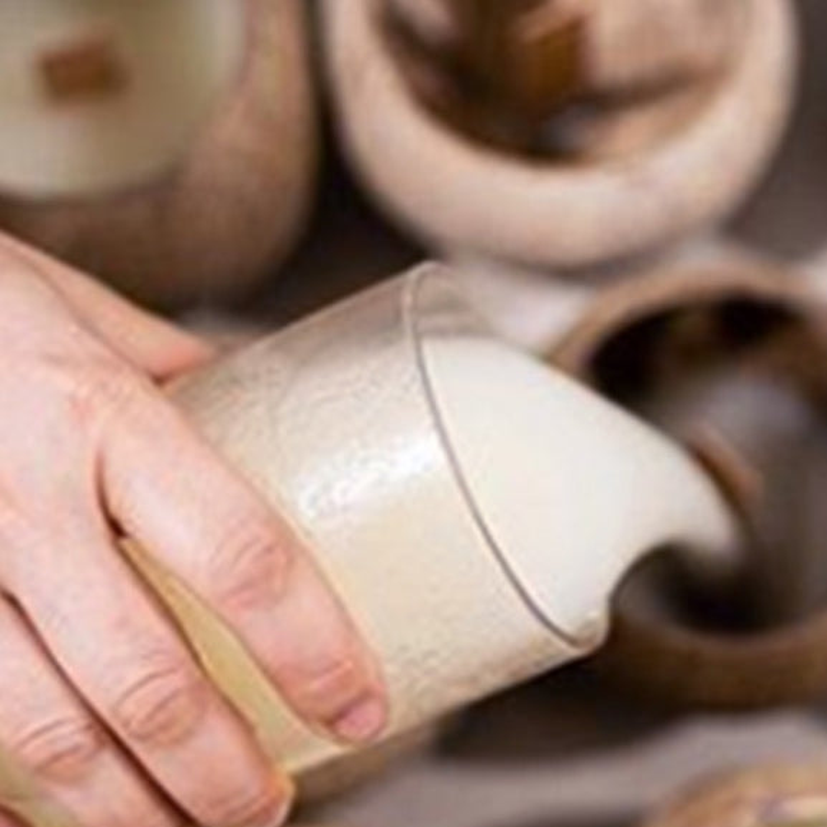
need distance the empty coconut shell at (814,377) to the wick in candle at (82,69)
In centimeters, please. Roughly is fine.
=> 18 cm.
